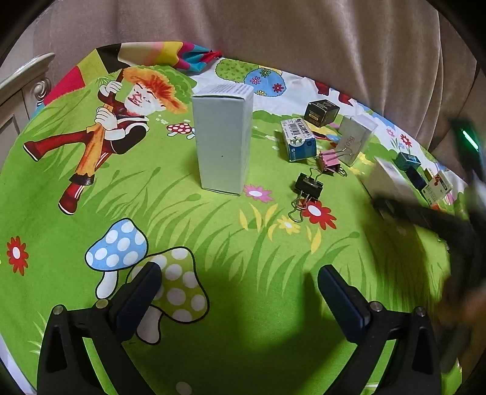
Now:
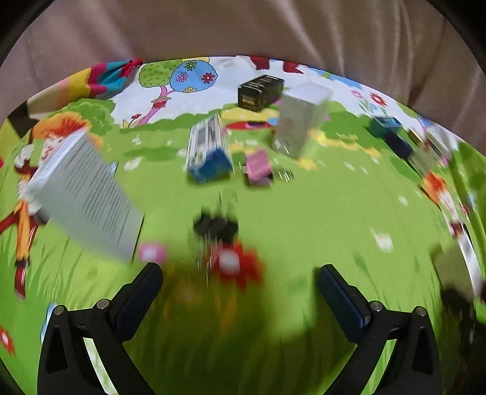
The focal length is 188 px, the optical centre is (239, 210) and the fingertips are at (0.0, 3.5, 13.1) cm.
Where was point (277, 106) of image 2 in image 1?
[331, 127]
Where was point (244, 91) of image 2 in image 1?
[313, 108]
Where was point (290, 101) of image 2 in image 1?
[354, 124]
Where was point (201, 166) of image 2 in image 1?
[298, 147]
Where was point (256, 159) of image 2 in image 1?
[329, 155]
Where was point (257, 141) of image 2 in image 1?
[321, 146]
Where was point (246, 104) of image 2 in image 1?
[311, 118]
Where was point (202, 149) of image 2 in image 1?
[300, 136]
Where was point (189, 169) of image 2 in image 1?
[289, 146]
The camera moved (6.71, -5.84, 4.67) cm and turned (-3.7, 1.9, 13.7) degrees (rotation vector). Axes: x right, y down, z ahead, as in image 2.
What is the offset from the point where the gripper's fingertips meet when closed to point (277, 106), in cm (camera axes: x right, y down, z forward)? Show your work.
Match in image 1: (331, 127)
Lens distortion: too large to triangulate
Depth by eye ≈ 26.3 cm
Right of the camera ≈ 6.1 cm
Down from the camera ≈ -16.6 cm
From the fingertips = (right, down, depth) − fingertips = (6.1, -16.6, 26.3) − (0.0, 3.5, 13.1) = (6.1, -20.1, 13.2) cm
Would the fingertips close on that exact spot? no
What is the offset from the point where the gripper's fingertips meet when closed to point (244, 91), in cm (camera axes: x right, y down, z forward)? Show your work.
Match in image 1: (313, 108)
Lens distortion: too large to triangulate
Depth by eye ≈ 22.9 cm
Right of the camera ≈ 0.7 cm
Down from the camera ≈ -16.9 cm
From the fingertips = (right, down, depth) − fingertips = (0.7, -16.9, 22.9) − (0.0, 3.5, 13.1) = (0.7, -20.4, 9.8) cm
Would the fingertips close on that exact spot? no
